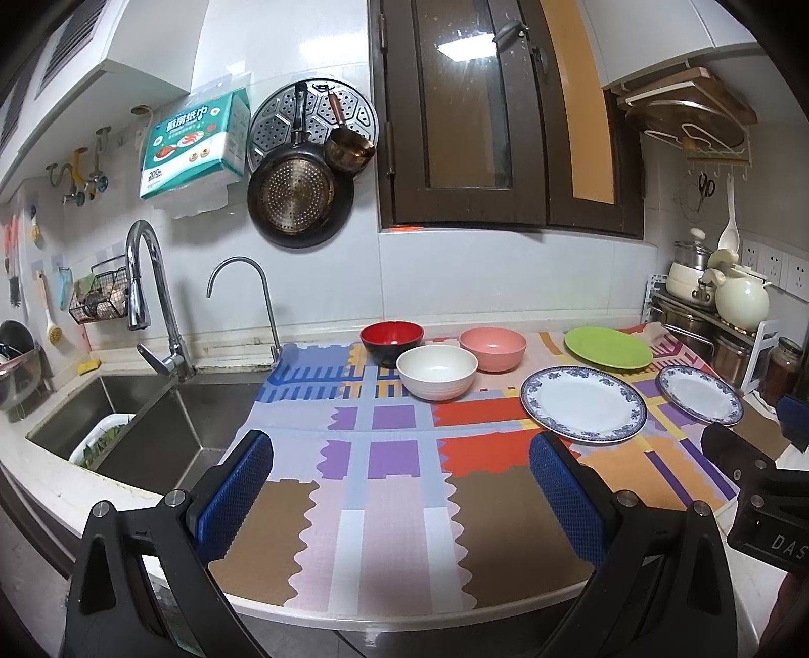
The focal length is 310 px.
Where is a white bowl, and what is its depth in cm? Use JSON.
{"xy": [436, 382], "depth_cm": 42.7}
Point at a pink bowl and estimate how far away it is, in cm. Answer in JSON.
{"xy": [498, 355], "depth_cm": 49.7}
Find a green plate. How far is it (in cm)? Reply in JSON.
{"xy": [611, 348], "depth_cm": 59.0}
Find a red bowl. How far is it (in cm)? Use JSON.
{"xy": [380, 348], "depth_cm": 53.7}
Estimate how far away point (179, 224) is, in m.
0.555
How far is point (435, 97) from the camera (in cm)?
53.3
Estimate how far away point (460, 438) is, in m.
0.388
